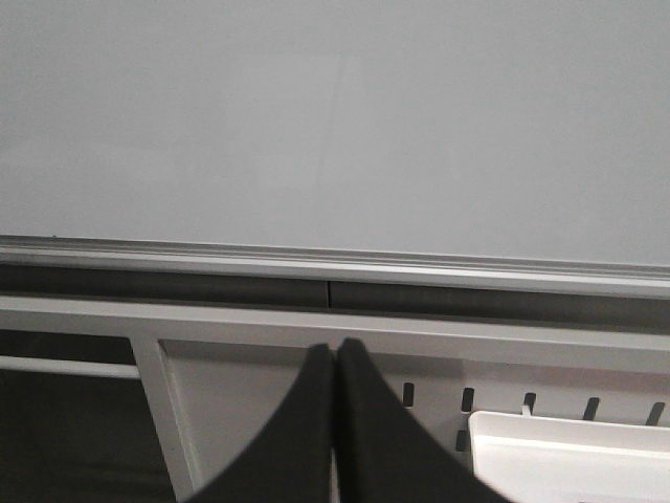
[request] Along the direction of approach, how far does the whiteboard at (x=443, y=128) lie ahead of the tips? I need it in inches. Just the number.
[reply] 6.2
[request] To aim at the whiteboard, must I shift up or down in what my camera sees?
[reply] up
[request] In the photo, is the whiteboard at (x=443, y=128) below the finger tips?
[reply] no
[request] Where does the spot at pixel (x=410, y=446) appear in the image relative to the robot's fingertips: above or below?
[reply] below
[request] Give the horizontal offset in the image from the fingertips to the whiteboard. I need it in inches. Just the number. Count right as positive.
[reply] +2.1
